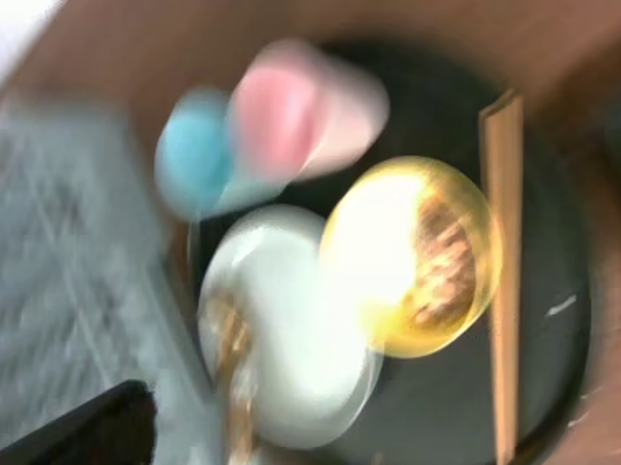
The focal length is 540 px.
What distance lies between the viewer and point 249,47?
0.471 m

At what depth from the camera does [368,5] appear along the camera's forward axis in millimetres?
393

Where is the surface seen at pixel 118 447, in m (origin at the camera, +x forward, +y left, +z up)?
(0.089, 0.029, -0.033)

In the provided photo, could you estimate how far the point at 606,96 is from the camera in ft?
0.976

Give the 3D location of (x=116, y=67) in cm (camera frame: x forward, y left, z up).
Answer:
(59.0, 20.0, 17.4)

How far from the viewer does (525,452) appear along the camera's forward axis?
35.0 cm

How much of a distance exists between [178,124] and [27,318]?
0.377 metres

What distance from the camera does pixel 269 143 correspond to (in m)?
0.351

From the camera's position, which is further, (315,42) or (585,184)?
(315,42)

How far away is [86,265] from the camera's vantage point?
504 millimetres

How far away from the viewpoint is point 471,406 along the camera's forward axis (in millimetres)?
380

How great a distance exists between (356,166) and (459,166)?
0.279 feet

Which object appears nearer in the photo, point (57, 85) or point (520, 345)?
point (520, 345)

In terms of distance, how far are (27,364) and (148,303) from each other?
25.6cm

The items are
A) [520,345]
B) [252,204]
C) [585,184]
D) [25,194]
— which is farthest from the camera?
[25,194]

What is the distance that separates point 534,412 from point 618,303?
9.6 cm

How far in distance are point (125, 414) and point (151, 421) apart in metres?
0.011

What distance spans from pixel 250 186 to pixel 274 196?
0.069m

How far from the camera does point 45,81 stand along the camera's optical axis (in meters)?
0.680

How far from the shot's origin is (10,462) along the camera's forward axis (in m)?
0.070

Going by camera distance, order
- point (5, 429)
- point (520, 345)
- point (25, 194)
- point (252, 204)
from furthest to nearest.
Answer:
point (5, 429) → point (25, 194) → point (252, 204) → point (520, 345)

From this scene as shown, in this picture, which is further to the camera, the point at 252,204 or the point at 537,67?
the point at 252,204

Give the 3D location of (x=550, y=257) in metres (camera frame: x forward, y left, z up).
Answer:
(0.327, -0.154, -0.016)
